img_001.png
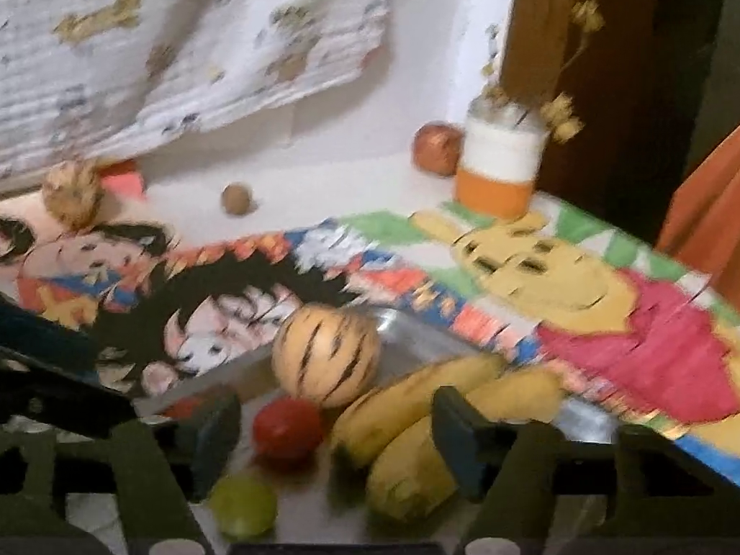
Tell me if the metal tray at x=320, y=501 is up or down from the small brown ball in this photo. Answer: down
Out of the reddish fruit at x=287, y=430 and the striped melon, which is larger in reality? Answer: striped melon
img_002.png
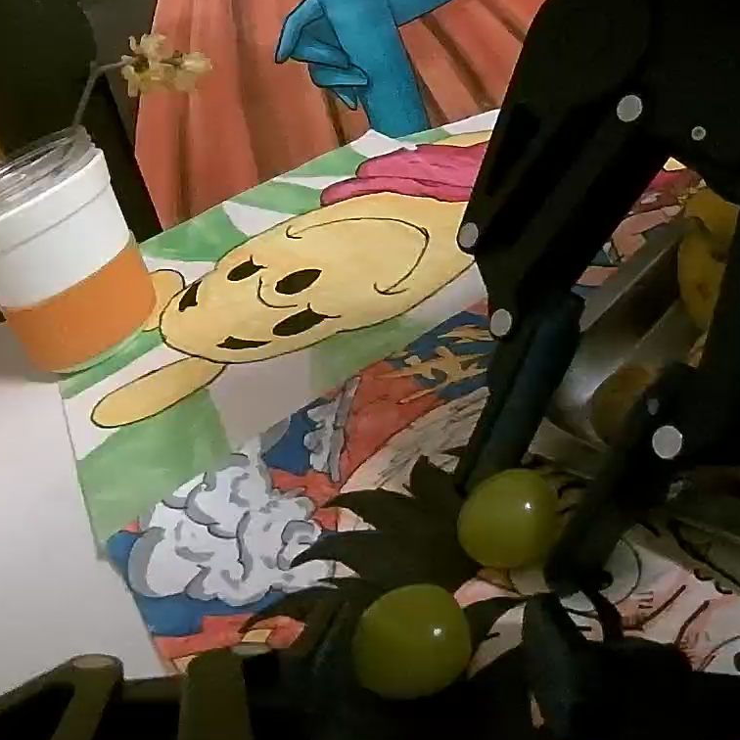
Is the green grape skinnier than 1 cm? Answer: No.
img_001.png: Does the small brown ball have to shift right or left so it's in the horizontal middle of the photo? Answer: right
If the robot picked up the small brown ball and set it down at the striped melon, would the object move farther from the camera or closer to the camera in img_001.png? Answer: closer
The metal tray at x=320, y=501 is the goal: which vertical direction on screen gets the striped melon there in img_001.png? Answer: down
